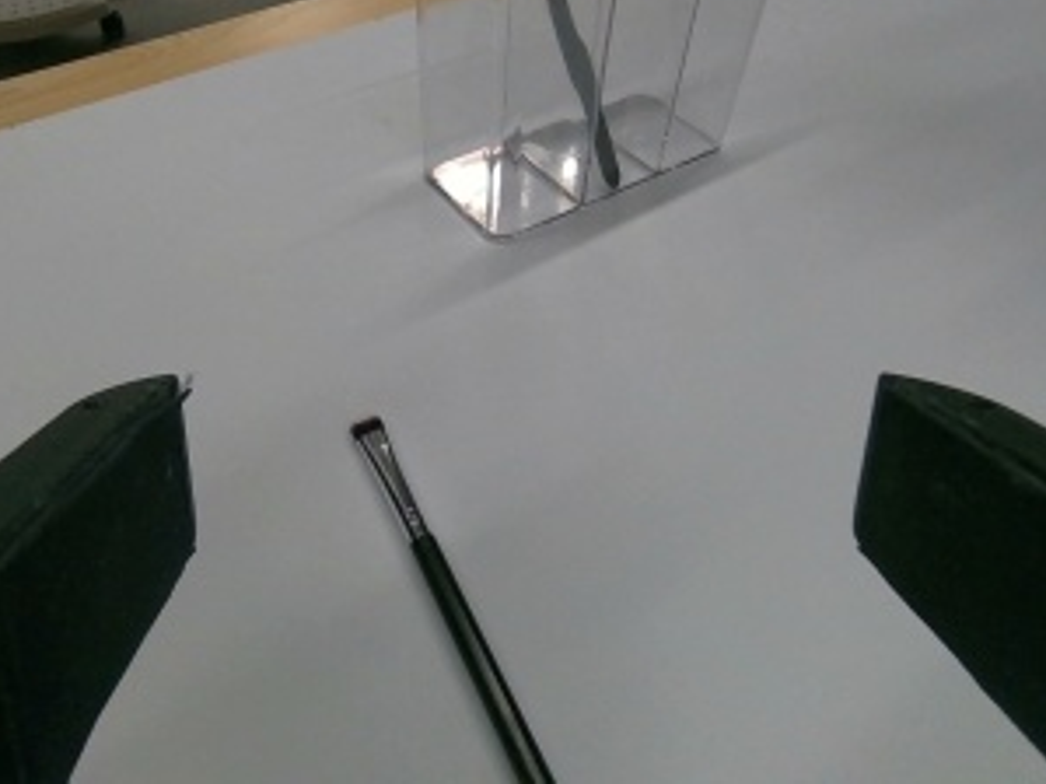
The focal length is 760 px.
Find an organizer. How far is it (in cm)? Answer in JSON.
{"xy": [585, 40], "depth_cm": 25.3}
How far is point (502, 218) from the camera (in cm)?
29.2
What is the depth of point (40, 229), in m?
0.309
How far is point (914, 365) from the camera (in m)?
0.256
